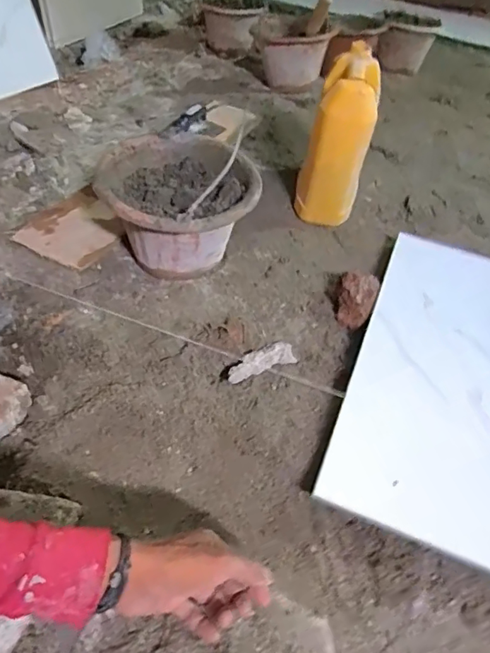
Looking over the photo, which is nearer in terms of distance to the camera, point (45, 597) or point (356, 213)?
point (45, 597)

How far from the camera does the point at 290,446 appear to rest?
61.4cm

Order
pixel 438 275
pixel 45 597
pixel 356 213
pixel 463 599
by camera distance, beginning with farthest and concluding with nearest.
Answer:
pixel 356 213
pixel 438 275
pixel 463 599
pixel 45 597

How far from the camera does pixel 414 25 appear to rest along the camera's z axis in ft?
5.455

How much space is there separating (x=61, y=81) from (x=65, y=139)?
1.682ft

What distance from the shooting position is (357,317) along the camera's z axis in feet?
2.539

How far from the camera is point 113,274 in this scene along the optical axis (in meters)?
0.847

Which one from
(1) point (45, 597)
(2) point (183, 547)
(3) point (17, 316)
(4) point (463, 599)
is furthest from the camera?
(3) point (17, 316)

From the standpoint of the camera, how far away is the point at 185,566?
402 mm

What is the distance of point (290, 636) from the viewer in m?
0.465

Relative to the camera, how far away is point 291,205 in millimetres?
1067

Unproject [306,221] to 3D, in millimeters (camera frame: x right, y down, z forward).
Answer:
(126, -215, 1026)

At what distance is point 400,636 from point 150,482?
0.303 meters

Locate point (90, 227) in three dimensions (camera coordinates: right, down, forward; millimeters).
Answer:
(-275, -177, 892)

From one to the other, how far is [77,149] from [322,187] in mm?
523

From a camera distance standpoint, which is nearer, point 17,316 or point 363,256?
point 17,316

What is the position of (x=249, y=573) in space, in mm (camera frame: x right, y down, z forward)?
(4, 212, 429)

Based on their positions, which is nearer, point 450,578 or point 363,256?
point 450,578

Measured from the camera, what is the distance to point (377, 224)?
40.89 inches

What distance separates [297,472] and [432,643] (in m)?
0.209

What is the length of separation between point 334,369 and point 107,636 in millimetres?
424

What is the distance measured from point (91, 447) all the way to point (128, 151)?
1.571 ft

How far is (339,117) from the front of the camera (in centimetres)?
86.6
